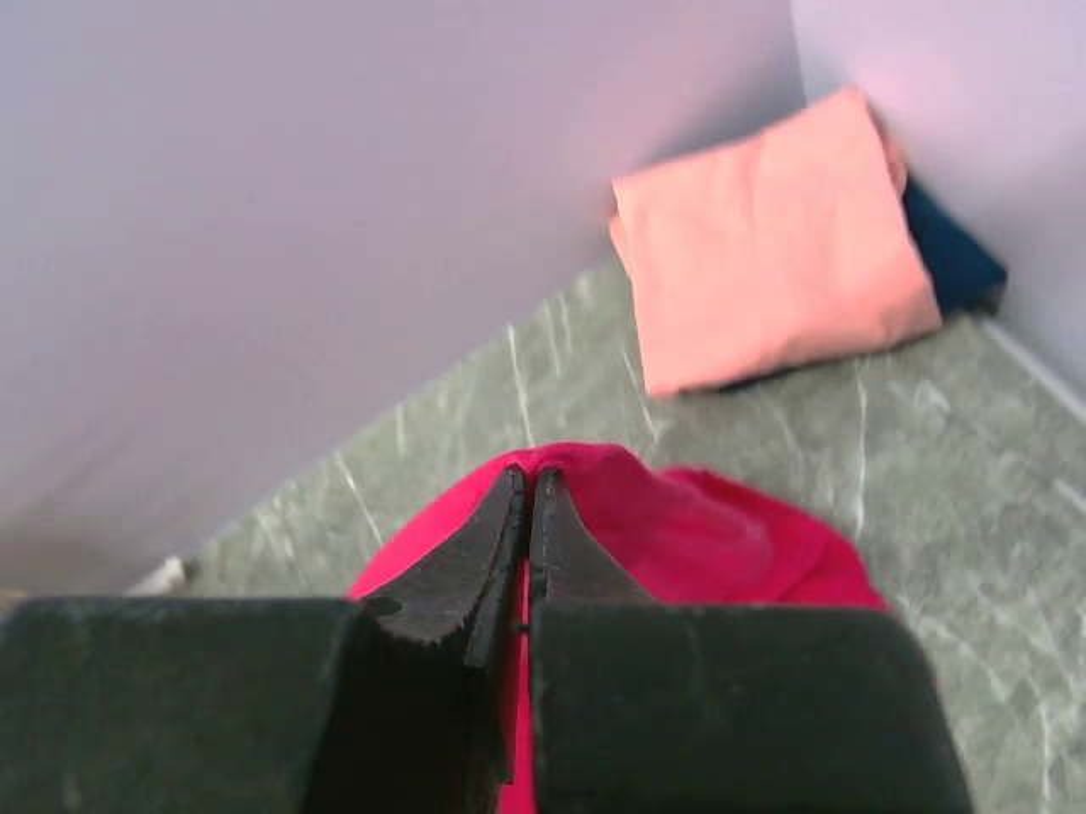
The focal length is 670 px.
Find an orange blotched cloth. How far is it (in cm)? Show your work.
Location: (771, 258)
Opposite edges: (629, 276), (901, 209)
Apparent span = √((901 − 629)² + (276 − 209)²) = 280 px
True span ≈ 22.1 cm
Depth = focal length × true span ÷ apparent span = 670 × 22.1 ÷ 280 = 52.9 cm
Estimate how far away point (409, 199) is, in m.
0.548
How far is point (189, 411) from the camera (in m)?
0.625
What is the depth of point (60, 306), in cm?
49.5
